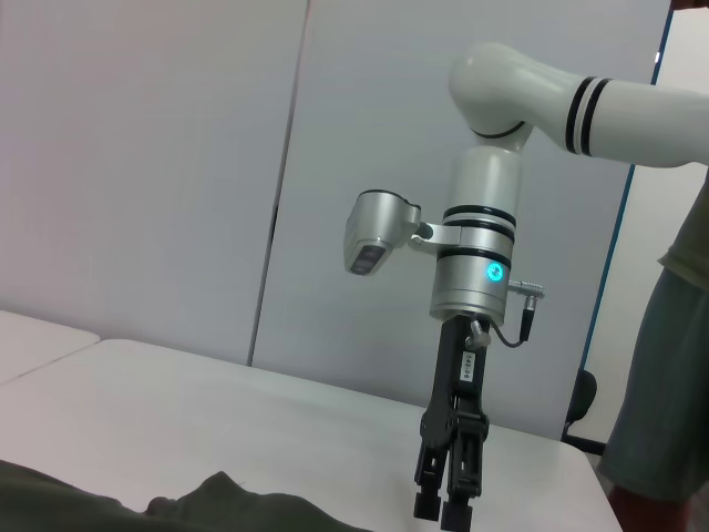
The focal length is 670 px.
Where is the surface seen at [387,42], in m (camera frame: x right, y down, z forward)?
(0.046, -0.259, 0.772)

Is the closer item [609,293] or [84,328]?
[84,328]

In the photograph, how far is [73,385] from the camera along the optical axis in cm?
68.9

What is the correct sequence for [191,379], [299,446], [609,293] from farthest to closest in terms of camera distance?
[609,293] → [191,379] → [299,446]

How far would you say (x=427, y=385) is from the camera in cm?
82.4

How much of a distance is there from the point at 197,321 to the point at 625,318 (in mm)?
2064

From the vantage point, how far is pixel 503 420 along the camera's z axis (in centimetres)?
81.4

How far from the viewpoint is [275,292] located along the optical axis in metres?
0.839

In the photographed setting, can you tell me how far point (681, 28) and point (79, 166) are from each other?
2.020m

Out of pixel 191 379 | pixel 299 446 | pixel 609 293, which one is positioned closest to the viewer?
pixel 299 446

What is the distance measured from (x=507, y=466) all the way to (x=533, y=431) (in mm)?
137

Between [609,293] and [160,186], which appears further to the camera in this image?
[609,293]

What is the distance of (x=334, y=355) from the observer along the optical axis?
83.8cm

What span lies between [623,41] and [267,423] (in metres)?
0.551

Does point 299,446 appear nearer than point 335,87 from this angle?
Yes

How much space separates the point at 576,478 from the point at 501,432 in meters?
0.109

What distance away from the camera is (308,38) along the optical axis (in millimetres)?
786

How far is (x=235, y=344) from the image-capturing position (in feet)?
2.808

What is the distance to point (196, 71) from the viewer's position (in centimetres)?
81.4

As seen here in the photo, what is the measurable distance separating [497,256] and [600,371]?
2.278 meters

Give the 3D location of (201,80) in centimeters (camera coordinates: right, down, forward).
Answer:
(-17.5, -22.8, 81.4)

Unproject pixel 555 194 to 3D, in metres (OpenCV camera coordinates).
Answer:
(0.237, -0.086, 0.771)

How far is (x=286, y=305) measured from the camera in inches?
33.04
